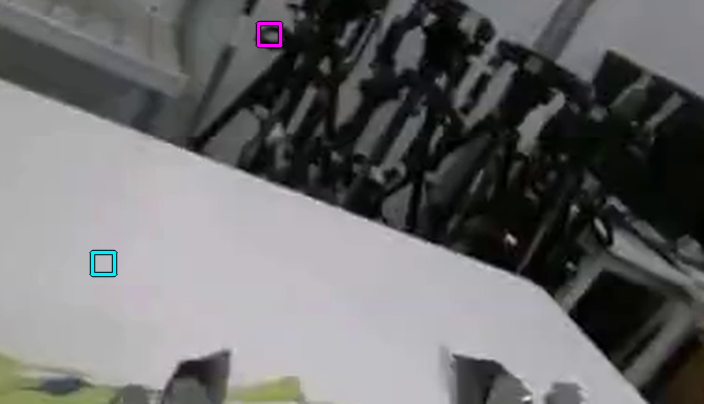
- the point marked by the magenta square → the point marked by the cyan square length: 3.5ft
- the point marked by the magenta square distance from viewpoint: 4.5ft
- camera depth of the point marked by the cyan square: 1.3ft
